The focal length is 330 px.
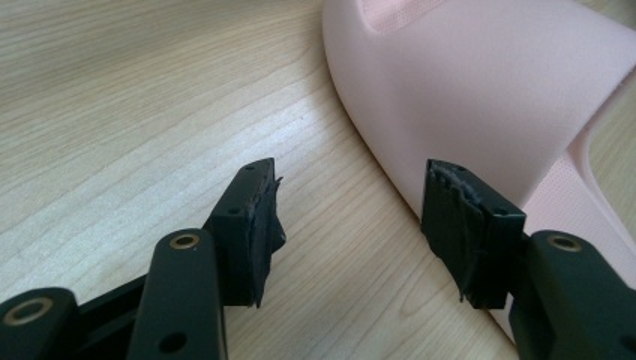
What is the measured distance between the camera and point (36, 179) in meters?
0.11

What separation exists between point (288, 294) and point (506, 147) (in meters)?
0.10

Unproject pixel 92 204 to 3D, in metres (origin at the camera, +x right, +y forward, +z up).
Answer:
(-0.081, 0.117, -0.009)

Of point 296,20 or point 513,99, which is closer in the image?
point 513,99

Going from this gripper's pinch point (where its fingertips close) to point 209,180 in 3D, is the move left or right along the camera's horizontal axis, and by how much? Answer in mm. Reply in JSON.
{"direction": "left", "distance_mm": 55}

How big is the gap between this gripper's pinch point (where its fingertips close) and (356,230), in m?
0.04

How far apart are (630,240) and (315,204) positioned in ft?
0.71

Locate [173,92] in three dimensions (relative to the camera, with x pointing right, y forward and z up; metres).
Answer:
(-0.062, 0.140, 0.038)

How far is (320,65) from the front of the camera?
6.68 inches

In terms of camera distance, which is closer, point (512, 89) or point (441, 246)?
point (441, 246)

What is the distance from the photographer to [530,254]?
0.07 m

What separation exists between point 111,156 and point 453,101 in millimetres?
133

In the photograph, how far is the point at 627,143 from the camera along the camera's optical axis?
242 mm

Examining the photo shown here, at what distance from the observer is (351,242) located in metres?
0.14

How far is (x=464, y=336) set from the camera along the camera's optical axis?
14.9 cm

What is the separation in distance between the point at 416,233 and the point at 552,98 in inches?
3.09

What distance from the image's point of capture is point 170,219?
0.12 meters

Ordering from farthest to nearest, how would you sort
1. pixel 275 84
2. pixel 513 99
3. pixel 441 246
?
pixel 275 84 > pixel 513 99 > pixel 441 246

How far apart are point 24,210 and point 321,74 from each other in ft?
0.44

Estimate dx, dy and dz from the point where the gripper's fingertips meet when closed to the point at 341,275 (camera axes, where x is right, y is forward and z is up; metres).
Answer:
(0.000, 0.026, -0.034)

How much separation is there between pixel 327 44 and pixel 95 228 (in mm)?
126

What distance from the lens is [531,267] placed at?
67mm

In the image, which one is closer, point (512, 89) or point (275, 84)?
point (512, 89)

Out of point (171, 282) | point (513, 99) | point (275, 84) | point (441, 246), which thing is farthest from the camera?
point (275, 84)

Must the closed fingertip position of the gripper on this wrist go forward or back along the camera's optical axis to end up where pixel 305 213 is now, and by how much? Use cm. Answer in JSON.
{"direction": "forward", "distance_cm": 2.9}

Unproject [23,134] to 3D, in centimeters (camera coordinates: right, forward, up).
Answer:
(-10.6, 11.7, 1.6)

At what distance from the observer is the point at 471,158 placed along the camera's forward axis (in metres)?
0.12
